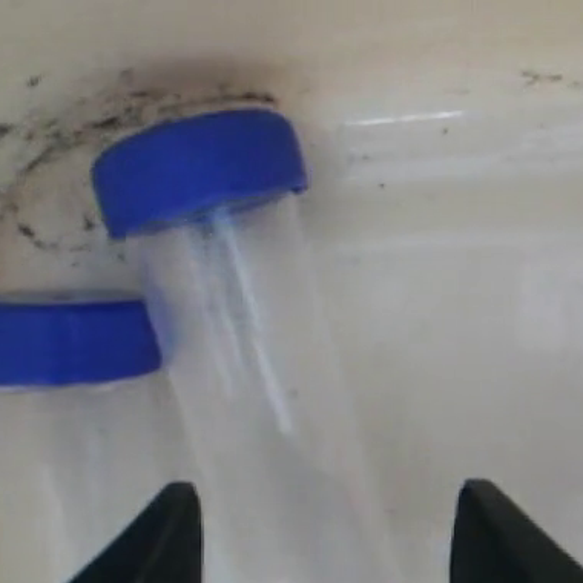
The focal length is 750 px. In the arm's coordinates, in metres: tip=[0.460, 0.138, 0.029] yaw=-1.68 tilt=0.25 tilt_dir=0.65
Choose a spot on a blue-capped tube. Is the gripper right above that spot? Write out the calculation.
Blue-capped tube: at (246, 368)
Going straight down, the gripper lands at: (355, 462)
Gap right in the image: about -0.022 m
Gap up in the image: about 0.019 m
Image right, in the arm's axes = (cos(yaw), sin(yaw)) = (cos(-1.68), sin(-1.68)) = (-0.109, -0.994)
Image up, in the arm's axes = (-sin(yaw), cos(yaw)) = (0.994, -0.109)
Move = gap right * image right + gap up * image up = -0.022 * (-0.109, -0.994) + 0.019 * (0.994, -0.109) = (0.021, 0.020) m
New position = tip + move = (0.460, 0.138) + (0.021, 0.020) = (0.481, 0.158) m
Length of the move = sqrt(0.021^2 + 0.020^2) = 0.029 m
Lined up (within 0.02 m)? 0.029 >= 0.02, so no
